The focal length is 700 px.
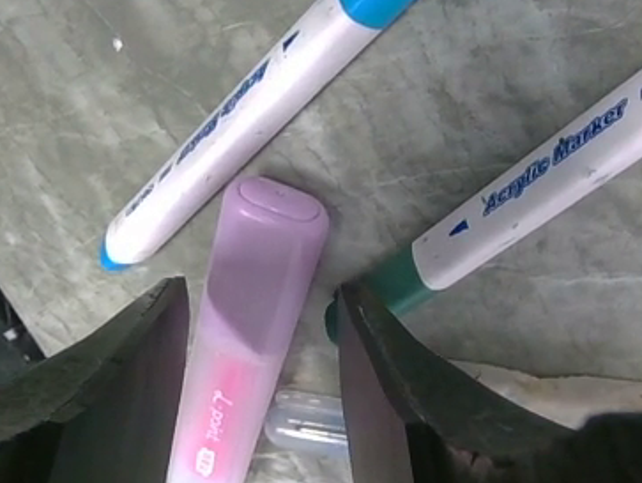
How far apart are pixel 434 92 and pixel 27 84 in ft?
0.322

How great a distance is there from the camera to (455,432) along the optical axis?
7.3 cm

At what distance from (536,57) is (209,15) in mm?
66

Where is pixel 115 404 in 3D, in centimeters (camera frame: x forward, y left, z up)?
(9.2, 2.7, -2.2)

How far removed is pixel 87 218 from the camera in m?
0.182

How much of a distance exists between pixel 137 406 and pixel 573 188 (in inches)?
3.43

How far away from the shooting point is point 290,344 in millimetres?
185

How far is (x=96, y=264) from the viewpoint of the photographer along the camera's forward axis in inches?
7.49

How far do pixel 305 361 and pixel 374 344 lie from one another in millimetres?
84

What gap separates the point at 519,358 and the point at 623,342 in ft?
0.076

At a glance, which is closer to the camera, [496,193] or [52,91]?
[496,193]

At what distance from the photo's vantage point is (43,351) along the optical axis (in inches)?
8.61

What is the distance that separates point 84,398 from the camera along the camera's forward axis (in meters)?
0.084

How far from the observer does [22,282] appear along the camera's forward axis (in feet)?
0.666

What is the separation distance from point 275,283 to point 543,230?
0.059 meters

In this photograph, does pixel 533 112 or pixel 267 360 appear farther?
pixel 267 360

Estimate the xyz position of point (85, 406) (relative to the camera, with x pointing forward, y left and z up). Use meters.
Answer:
(0.082, 0.028, -0.019)

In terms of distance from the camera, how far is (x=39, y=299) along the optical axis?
0.204 m

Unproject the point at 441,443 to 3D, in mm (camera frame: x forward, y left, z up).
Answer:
(67, -11, -19)

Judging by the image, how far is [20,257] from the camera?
0.197m

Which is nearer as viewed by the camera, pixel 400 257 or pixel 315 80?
pixel 315 80
